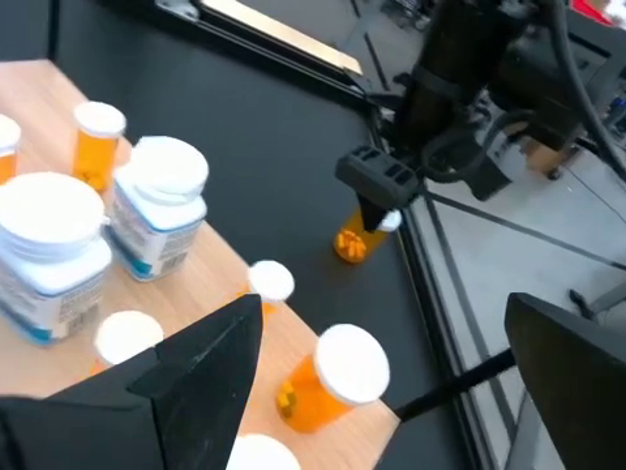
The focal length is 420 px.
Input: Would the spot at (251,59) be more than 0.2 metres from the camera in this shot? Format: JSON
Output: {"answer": true}
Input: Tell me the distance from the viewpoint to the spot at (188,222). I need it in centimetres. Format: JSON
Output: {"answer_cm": 25.1}
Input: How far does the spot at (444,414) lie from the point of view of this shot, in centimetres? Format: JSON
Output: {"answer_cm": 37.4}
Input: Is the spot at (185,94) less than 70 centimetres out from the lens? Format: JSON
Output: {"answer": true}
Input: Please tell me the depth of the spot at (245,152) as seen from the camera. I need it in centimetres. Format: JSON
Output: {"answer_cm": 48.1}
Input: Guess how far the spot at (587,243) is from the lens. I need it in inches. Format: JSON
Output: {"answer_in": 122.0}
